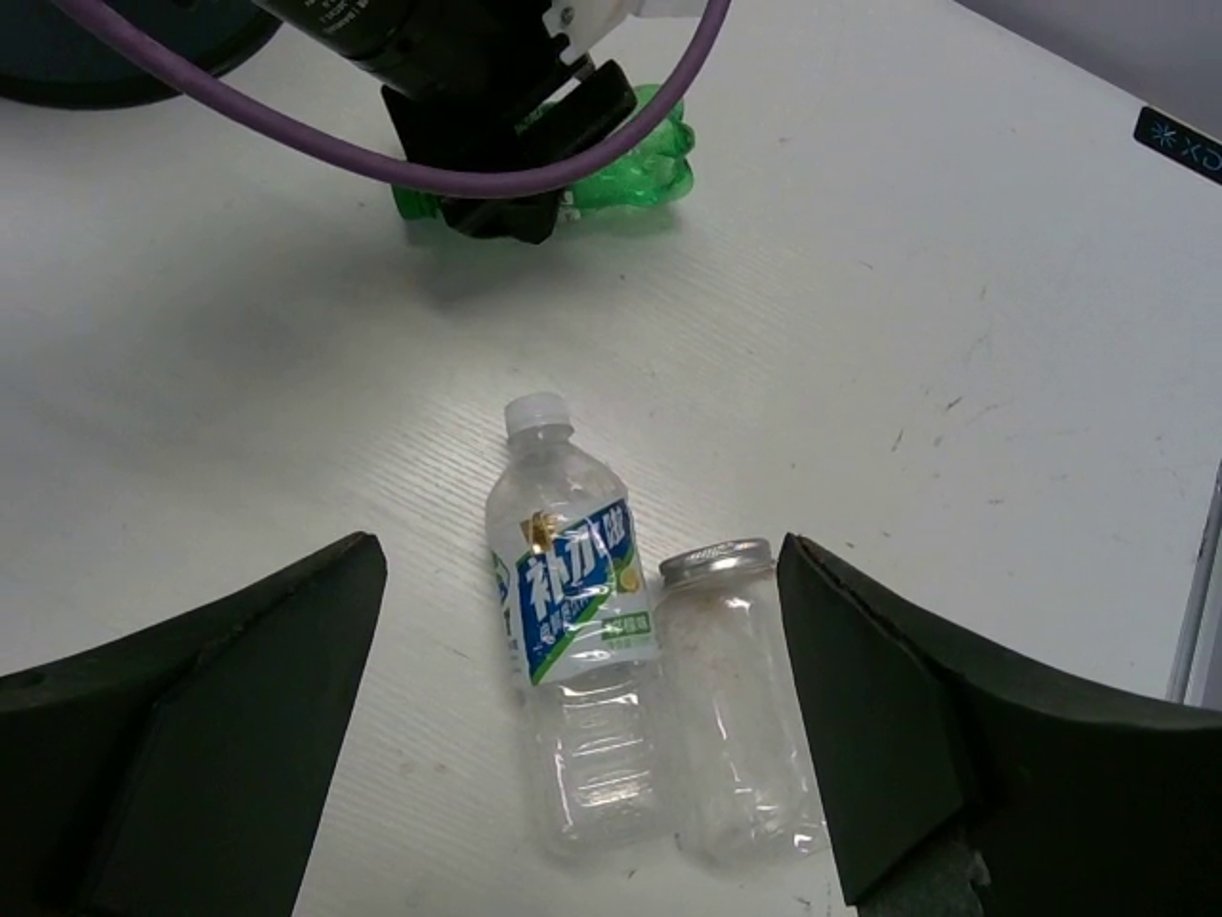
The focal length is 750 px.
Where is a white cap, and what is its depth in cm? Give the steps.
Pixel: (541, 409)
Endpoints: (506, 418), (566, 406)
Apparent size = √((566 - 506)² + (418 - 406)²) = 61 px
Actual size ≈ 2.9 cm
Distance from the camera = focal length × actual size / apparent size = 750 × 2.9 / 61 = 35.7 cm
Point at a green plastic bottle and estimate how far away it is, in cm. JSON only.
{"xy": [652, 176], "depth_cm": 38.6}
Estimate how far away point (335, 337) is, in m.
0.394
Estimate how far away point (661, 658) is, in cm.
31.6
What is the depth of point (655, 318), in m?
0.422
